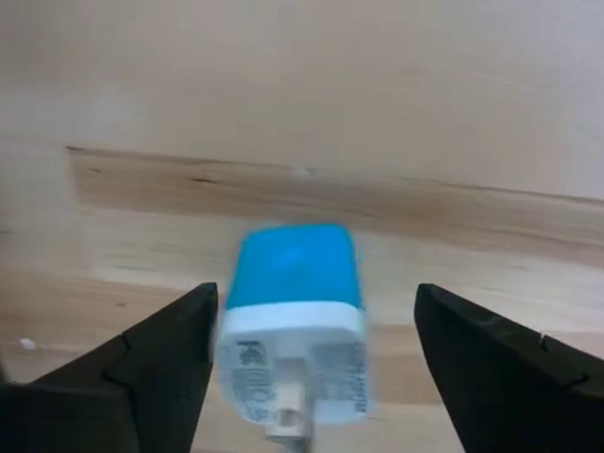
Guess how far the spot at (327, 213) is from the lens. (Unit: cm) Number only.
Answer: 11
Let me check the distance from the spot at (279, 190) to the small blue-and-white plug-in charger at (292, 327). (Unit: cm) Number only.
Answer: 4
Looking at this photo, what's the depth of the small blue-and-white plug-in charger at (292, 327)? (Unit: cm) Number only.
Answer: 8
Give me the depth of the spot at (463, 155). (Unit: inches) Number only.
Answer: 4
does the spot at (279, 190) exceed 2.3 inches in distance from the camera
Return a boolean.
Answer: true
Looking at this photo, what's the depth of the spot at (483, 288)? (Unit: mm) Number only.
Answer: 127
